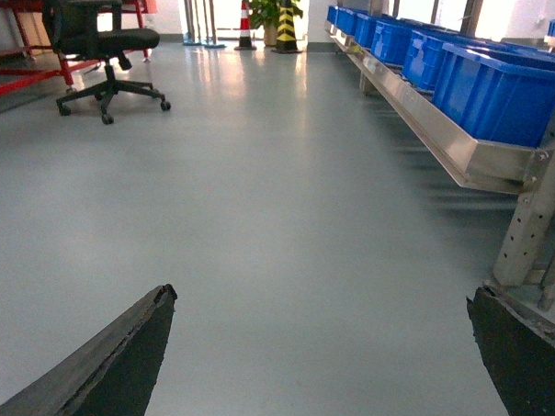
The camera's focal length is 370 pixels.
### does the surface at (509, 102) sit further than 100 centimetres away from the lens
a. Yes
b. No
b

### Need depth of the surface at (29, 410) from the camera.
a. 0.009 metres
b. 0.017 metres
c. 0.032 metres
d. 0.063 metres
d

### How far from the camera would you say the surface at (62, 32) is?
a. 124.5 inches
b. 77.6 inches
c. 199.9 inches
b

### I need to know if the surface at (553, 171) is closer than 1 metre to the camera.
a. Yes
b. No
a

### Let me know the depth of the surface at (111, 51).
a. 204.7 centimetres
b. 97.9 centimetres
a

